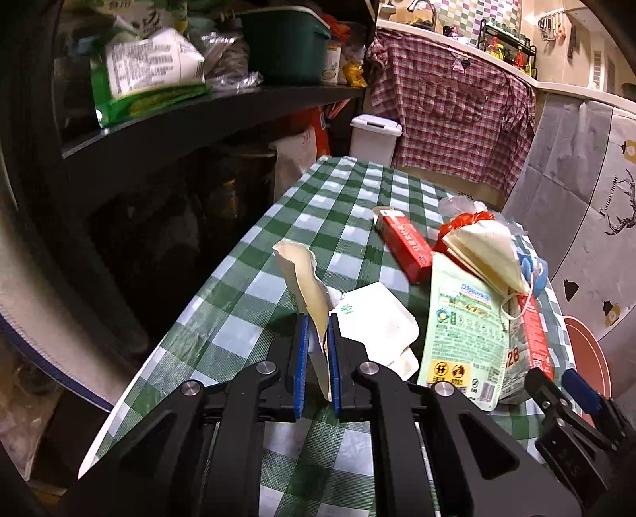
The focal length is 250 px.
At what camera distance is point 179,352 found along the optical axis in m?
0.159

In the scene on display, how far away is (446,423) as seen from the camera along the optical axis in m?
0.049

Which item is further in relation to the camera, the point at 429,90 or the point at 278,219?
the point at 429,90

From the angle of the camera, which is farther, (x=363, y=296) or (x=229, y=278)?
(x=229, y=278)

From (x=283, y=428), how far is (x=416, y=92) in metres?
1.170

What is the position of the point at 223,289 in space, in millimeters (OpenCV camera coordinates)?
(-87, 28, 213)

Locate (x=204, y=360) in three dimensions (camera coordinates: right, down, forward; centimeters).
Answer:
(-8.7, 7.8, 16.1)

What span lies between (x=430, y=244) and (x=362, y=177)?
0.197 meters

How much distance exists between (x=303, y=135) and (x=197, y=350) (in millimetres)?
524

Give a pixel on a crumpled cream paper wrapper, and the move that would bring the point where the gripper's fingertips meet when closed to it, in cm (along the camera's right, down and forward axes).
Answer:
(304,284), offset (-0.7, -2.1, -0.1)

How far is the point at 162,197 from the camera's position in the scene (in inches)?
12.29

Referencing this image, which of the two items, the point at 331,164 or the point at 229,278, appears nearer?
the point at 229,278

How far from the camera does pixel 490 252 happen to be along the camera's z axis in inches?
7.26

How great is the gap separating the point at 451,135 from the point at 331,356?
1.162 metres

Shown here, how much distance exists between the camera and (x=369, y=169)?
475 millimetres

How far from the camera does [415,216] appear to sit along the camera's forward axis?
13.98 inches

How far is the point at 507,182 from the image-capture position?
34.48 inches

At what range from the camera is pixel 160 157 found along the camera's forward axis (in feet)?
0.441
